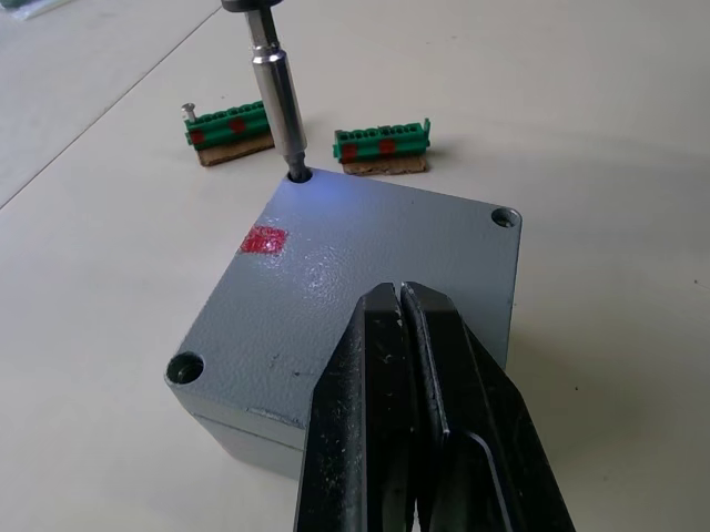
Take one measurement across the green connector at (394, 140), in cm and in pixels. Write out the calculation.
Actual size ≈ 4.8 cm
Edge pixels: (333, 148), (428, 136)
Apparent size = √((428 - 333)² + (148 - 136)²) = 96 px
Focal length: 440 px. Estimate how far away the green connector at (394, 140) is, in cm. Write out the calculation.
Distance from the camera = focal length × actual size / apparent size = 440 × 4.8 / 96 = 22.0 cm
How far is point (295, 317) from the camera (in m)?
0.106
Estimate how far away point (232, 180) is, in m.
0.214
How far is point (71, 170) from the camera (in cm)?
21.7
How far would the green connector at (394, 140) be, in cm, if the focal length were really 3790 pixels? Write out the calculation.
Distance from the camera = focal length × actual size / apparent size = 3790 × 4.8 / 96 = 189.5 cm
